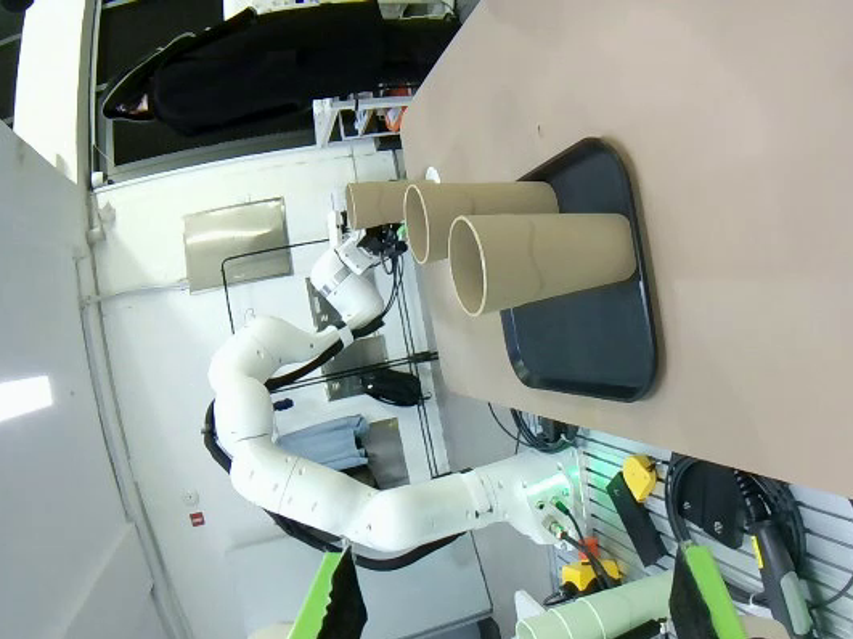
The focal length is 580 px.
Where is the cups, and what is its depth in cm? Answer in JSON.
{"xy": [534, 259], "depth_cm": 46.6}
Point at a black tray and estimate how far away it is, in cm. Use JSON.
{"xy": [606, 344], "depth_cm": 60.6}
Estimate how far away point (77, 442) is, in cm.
292.3
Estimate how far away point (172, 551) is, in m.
3.86
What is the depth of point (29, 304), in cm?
245.0
